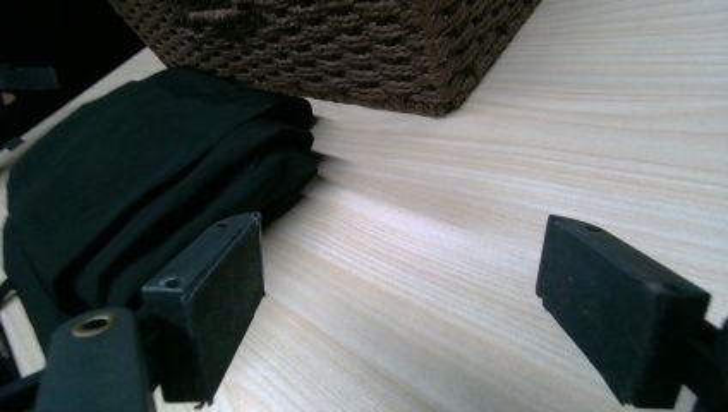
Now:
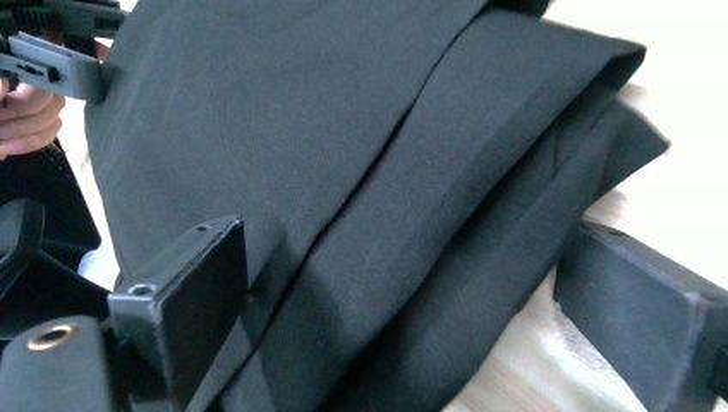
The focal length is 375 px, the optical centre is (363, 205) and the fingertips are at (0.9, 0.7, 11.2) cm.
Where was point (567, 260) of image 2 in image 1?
[274, 205]
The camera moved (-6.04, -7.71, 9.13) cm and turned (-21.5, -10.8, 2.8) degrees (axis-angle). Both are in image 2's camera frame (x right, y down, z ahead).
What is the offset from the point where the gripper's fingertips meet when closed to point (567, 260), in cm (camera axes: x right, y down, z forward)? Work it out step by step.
Same point in image 1: (274, 205)
Lens distortion: small
With the camera's turn undone = (274, 205) rotated by (21.5, 10.8, -2.8) degrees = (340, 62)
Shift in x = 340 - 567 = -227 px
Pixels from centre = 340 - 363 = -23 px
Depth = (focal length * move right - pixels from centre * move ahead) / shift = (375 * (-6.04) - (-23) * 9.13) / (-227) = (-2265 - (-209.99)) / (-227) = -2055.01 / (-227) = 9.1 cm
Right of the camera = (x - centre x) * depth / focal length = (567 - 363) * 9.1 / 375 = 5.0 cm
Down from the camera = (y - centre y) * depth / focal length = (260 - 205) * 9.1 / 375 = 1.3 cm
From the fingertips = (right, down, depth) - fingertips = (5.0, 1.3, 9.1) - (0.9, 0.7, 11.2) = (4.1, 0.6, -2.1) cm
If I closed now, would that point be between the fingertips? maybe
